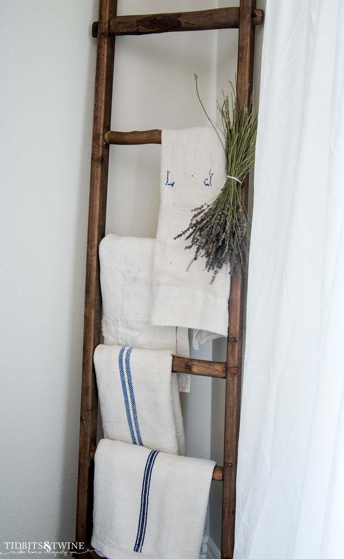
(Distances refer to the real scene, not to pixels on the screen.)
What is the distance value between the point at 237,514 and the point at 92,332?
53cm

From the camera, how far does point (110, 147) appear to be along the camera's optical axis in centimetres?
115

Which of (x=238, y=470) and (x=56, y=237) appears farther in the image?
(x=56, y=237)

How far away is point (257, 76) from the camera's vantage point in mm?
1008

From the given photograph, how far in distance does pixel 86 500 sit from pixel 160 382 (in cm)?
38

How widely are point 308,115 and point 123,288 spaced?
599 millimetres

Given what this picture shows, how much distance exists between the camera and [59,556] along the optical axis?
1.13 meters

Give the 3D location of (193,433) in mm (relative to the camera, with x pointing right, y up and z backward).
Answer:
(66, -473, -1282)

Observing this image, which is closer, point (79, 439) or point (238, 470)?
point (238, 470)

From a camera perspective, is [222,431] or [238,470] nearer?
[238,470]

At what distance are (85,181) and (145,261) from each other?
29 cm

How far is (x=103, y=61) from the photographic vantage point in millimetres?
1048

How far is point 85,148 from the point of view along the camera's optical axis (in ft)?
3.66

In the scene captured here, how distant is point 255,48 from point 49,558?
1.41 m

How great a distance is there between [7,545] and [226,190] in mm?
1014

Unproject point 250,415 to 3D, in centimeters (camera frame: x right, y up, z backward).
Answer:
(15, -25, -77)

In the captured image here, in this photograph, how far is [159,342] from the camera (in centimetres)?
105

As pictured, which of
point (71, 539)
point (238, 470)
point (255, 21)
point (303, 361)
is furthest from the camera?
point (71, 539)

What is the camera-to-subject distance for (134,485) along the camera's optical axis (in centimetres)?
99

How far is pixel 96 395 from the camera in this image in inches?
43.1

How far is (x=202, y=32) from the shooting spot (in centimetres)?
120

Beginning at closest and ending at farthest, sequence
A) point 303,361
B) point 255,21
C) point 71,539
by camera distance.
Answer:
point 303,361 → point 255,21 → point 71,539

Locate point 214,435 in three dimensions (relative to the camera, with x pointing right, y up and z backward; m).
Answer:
(0.13, -0.48, -1.27)
